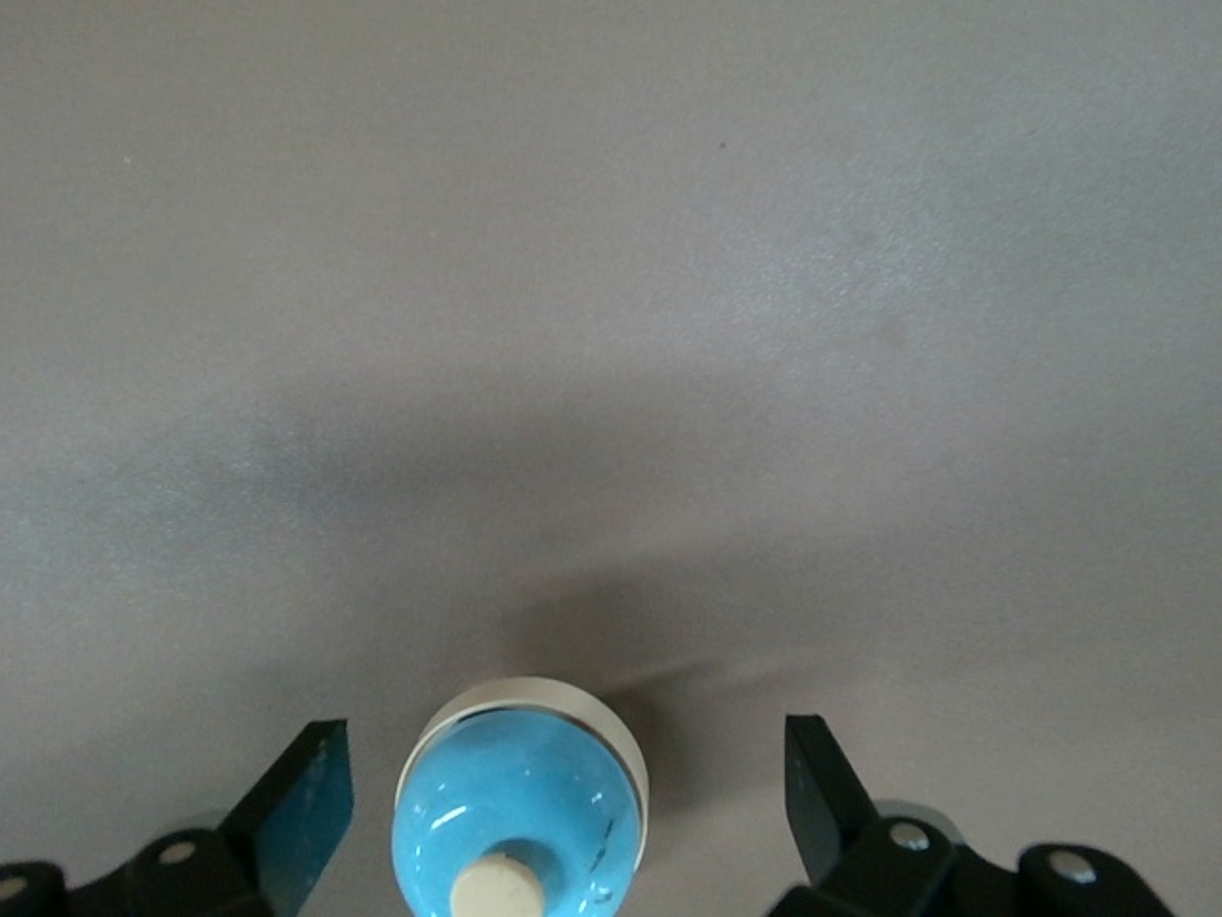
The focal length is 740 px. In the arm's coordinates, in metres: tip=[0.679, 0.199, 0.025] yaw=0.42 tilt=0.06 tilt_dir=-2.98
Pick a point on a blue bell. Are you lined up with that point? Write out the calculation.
Blue bell: pixel (518, 810)
Going straight down, the gripper lands at: (577, 686)
Error right in the picture ≈ -0.010 m
Error up in the picture ≈ -0.014 m
Picture right, in the arm's axes = (cos(yaw), sin(yaw)) = (cos(0.42), sin(0.42)) = (0.913, 0.408)
Picture up, in the arm's axes = (-sin(yaw), cos(yaw)) = (-0.408, 0.913)
Move = error right × picture right + error up × picture up = -0.010 × (0.913, 0.408) + (-0.014) × (-0.408, 0.913) = (-0.003, -0.017) m
New position = tip + move = (0.679, 0.199) + (-0.003, -0.017) = (0.676, 0.182) m
Distance to move = √((-0.003)² + (-0.017)²) = 0.017 m
Lined up (within 0.02 m)? 0.017 < 0.02, so yes
